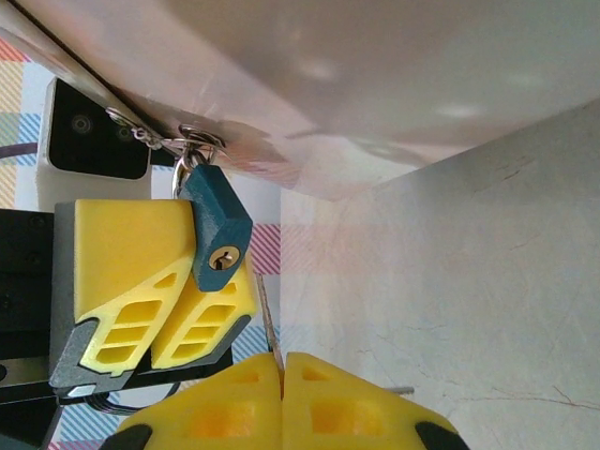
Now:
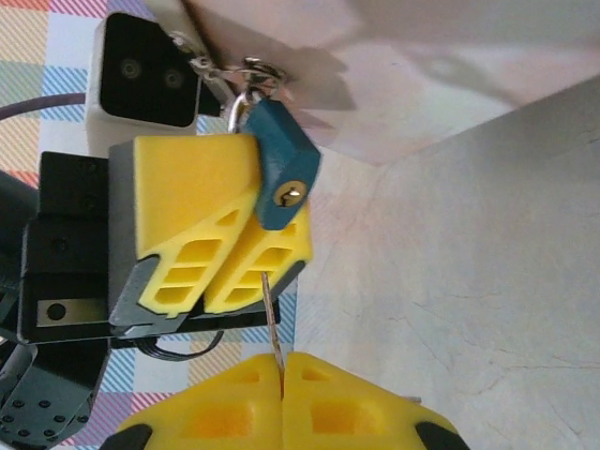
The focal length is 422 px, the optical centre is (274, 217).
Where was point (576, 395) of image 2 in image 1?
[514, 427]
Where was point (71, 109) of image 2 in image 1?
hidden
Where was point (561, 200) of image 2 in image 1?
[488, 234]
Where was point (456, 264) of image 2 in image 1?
[409, 296]
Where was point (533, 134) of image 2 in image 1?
[461, 170]
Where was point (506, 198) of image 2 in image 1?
[444, 231]
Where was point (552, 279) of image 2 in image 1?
[487, 310]
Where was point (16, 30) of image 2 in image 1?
out of view
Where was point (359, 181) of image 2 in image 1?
[325, 213]
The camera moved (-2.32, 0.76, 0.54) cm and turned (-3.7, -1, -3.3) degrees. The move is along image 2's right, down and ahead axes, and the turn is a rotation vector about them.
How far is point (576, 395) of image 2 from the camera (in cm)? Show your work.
Same point in image 1: (514, 427)
Lens distortion: small
Corrected for the turn = (514, 427) rotated by (3.7, 1, 3.3) degrees = (505, 409)
Parallax in x = 505 - 576 = -71 px
Pixels from centre = 505 - 274 = 231 px
Depth = (focal length * move right - pixels from centre * move ahead) / parallax = (422 * (-2.32) - 231 * 0.54) / (-71) = (-979.04 - 124.74) / (-71) = -1103.78 / (-71) = 15.5 cm
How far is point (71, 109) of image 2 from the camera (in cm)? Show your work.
Same point in image 1: hidden, so can't triangulate
Estimated depth ≈ 67.7 cm
